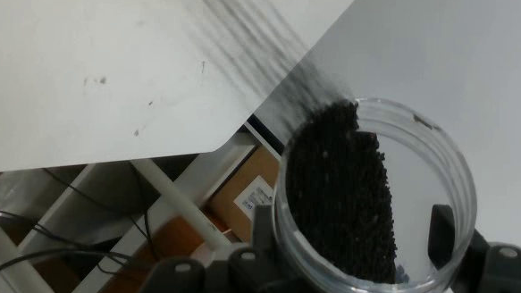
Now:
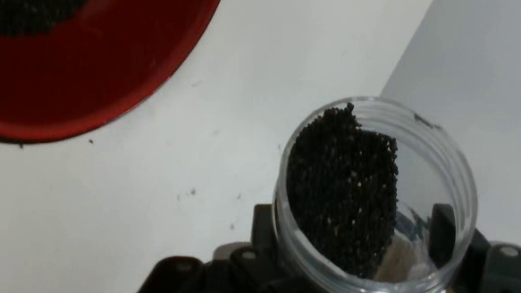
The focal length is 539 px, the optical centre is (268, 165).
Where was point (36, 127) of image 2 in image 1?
out of view
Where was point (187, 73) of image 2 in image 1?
out of view
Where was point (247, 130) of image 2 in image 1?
[175, 35]
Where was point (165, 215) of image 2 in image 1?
[68, 97]
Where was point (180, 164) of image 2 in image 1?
[94, 45]
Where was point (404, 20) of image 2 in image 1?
out of view
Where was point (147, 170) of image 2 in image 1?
[57, 38]
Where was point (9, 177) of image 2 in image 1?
out of view
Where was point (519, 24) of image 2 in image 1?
[457, 17]
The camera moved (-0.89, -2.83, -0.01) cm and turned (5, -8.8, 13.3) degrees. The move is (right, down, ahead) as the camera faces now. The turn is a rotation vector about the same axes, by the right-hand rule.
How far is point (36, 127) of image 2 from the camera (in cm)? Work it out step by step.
Same point in image 1: out of view, so can't triangulate
Depth by eye ≈ 20.8 cm
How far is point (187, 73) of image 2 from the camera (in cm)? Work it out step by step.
Same point in image 1: out of view, so can't triangulate
Depth by eye ≈ 37.4 cm
